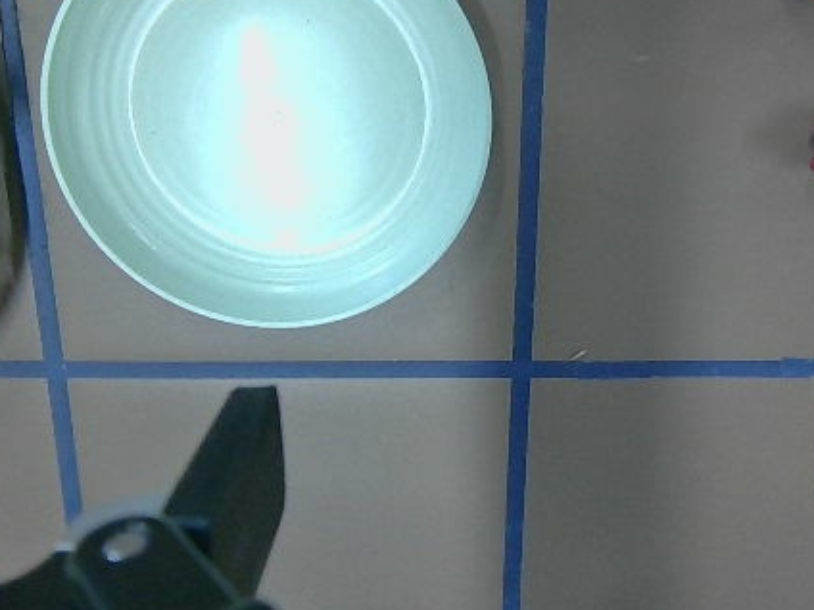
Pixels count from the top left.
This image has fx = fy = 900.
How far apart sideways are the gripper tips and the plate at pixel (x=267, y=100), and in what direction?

11.7 cm left.

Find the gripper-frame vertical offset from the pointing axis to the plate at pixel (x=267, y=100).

2.4 cm up.

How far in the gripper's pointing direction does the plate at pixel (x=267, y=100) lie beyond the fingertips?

25.9 cm.

